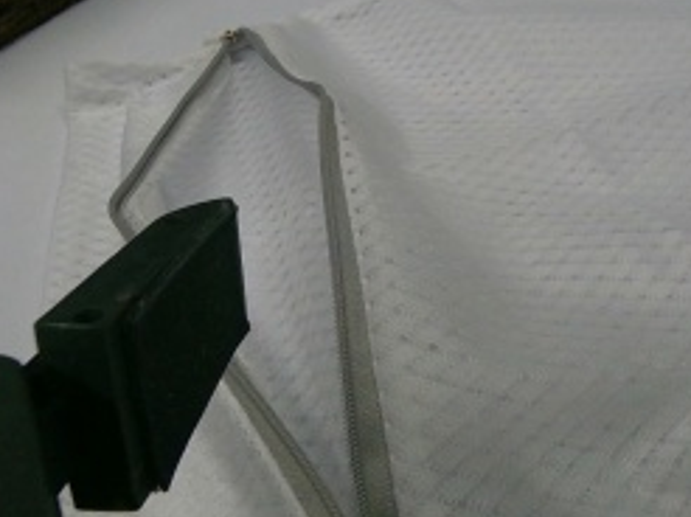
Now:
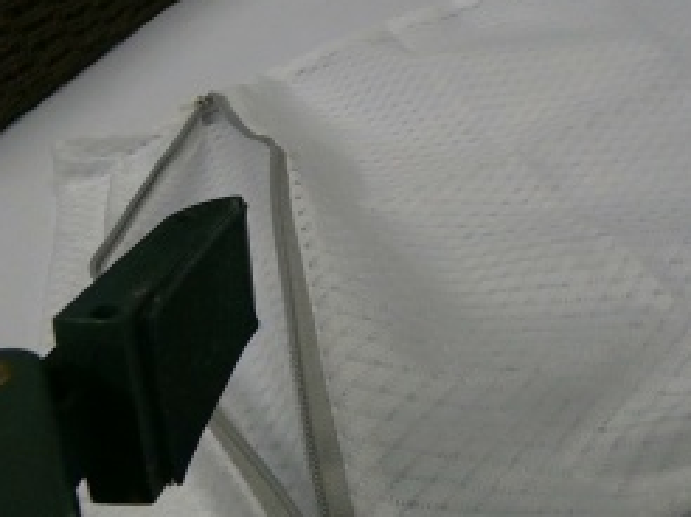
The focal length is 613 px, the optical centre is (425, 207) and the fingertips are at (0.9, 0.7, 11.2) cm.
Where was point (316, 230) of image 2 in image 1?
[367, 194]
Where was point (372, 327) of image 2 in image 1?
[425, 307]
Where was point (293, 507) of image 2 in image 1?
[327, 494]
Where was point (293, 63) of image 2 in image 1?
[331, 6]
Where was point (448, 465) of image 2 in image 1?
[501, 465]
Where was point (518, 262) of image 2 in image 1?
[575, 249]
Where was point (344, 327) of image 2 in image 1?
[396, 304]
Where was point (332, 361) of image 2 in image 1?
[382, 340]
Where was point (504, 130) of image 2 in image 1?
[558, 104]
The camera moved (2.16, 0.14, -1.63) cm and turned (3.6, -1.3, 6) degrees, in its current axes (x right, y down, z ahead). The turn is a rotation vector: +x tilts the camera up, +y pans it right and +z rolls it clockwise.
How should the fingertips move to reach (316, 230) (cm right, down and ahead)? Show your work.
In image 1: (367, 194)
Lens distortion: small
Without the rotation = (367, 194) rotated by (-3.6, 1.3, -6) degrees = (382, 238)
Shift in x = 382 − 316 = 66 px
Pixels from centre = 382 − 425 = -43 px
Depth = (focal length × move right − pixels from centre × move ahead) ÷ shift = (613 × 2.16 − (-43) × (-1.63)) ÷ 66 = (1324.08 − 70.09) ÷ 66 = 1253.99 ÷ 66 = 19.0 cm
Right of the camera = (x − centre x) × depth ÷ focal length = (316 − 425) × 19.0 ÷ 613 = -3.4 cm
Down from the camera = (y − centre y) × depth ÷ focal length = (230 − 207) × 19.0 ÷ 613 = 0.7 cm
From the fingertips = (right, down, depth) − fingertips = (-3.4, 0.7, 19.0) − (0.9, 0.7, 11.2) = (-4.3, 0.0, 7.8) cm
Would the fingertips close on that exact spot? no
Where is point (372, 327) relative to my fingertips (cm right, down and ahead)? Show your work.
In image 1: (425, 307)
Lens distortion: small
Without the rotation = (425, 307) rotated by (-3.6, 1.3, -6) degrees = (452, 346)
Shift in x = 452 − 372 = 80 px
Pixels from centre = 452 − 425 = 27 px
Depth = (focal length × move right − pixels from centre × move ahead) ÷ shift = (613 × 2.16 − 27 × (-1.63)) ÷ 80 = (1324.08 − (-44.01)) ÷ 80 = 1368.09 ÷ 80 = 17.1 cm
Right of the camera = (x − centre x) × depth ÷ focal length = (372 − 425) × 17.1 ÷ 613 = -1.5 cm
Down from the camera = (y − centre y) × depth ÷ focal length = (327 − 207) × 17.1 ÷ 613 = 3.3 cm
From the fingertips = (right, down, depth) − fingertips = (-1.5, 3.3, 17.1) − (0.9, 0.7, 11.2) = (-2.4, 2.6, 5.9) cm
Would the fingertips close on that exact spot? no
